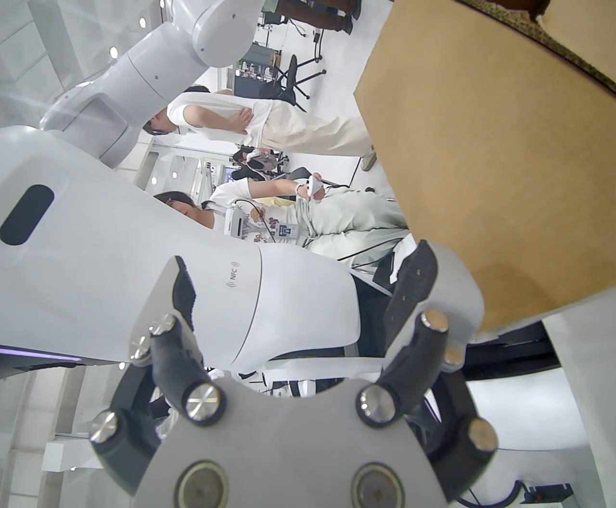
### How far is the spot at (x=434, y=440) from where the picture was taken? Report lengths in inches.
~2.5 inches

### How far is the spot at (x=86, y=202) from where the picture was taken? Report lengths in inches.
~9.9 inches

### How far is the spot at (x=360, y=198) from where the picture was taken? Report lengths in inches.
~34.4 inches

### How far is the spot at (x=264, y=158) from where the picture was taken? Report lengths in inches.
~151.7 inches

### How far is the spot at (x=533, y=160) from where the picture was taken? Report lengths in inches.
~3.8 inches

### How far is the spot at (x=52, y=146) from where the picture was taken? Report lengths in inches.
~9.9 inches

